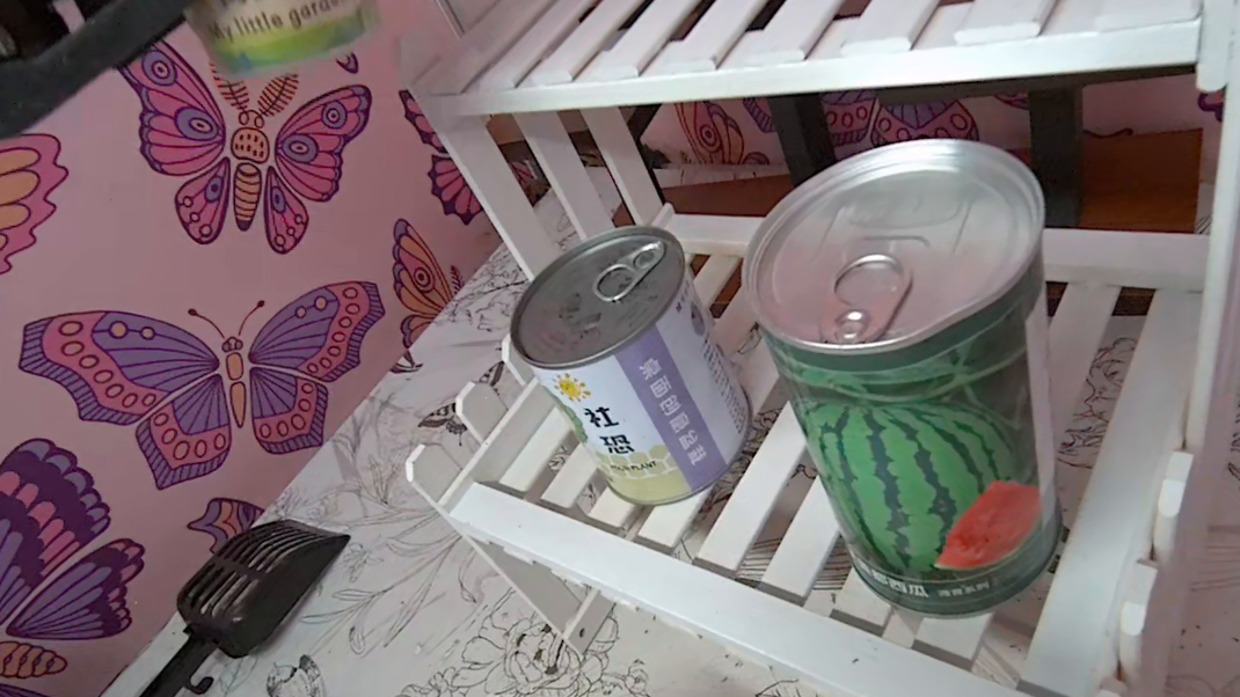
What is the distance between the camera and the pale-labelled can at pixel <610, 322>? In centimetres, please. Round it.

Looks like 29 centimetres.

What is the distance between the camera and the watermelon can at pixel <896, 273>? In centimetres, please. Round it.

Looks like 19 centimetres.

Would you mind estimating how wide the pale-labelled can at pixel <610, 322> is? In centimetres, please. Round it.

It's about 6 centimetres across.

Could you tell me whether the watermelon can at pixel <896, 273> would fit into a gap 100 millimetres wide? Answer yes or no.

yes

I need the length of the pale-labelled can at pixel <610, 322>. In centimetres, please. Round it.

around 11 centimetres

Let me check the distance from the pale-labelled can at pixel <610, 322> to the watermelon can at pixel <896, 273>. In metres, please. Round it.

That's roughly 0.13 metres.

